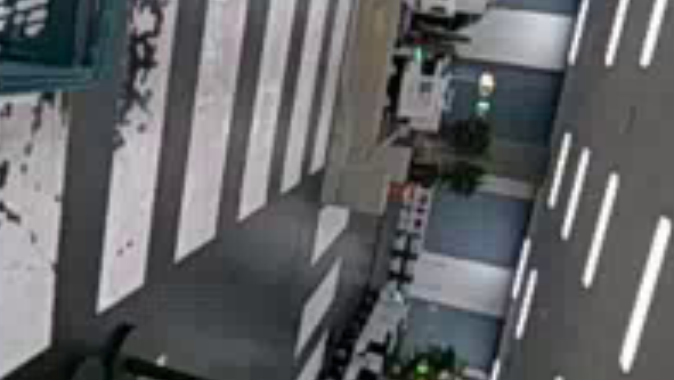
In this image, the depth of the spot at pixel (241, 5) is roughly 353 cm.
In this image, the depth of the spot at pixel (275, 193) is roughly 499 cm.
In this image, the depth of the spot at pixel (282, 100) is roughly 469 cm.
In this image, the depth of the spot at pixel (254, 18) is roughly 381 cm.
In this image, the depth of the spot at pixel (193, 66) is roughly 309 cm.
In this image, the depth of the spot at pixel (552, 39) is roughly 1318 cm.
